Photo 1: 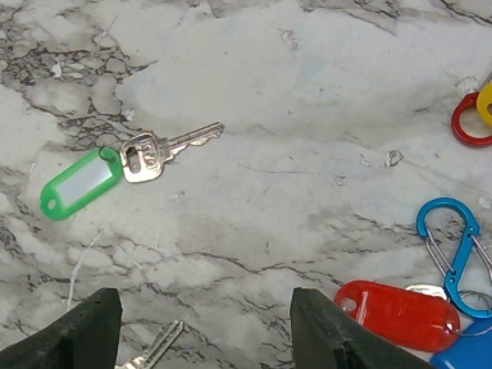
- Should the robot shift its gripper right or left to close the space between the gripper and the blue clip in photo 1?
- right
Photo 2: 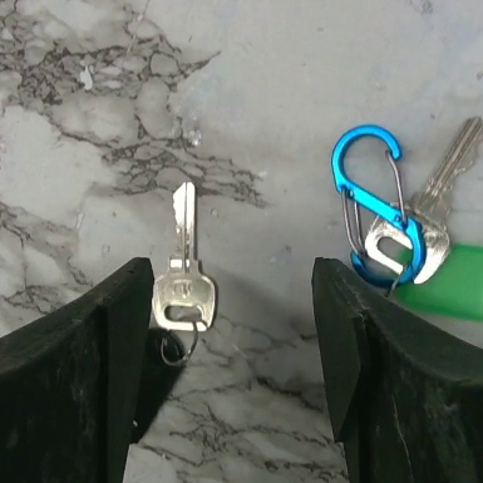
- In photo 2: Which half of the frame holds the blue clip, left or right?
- right
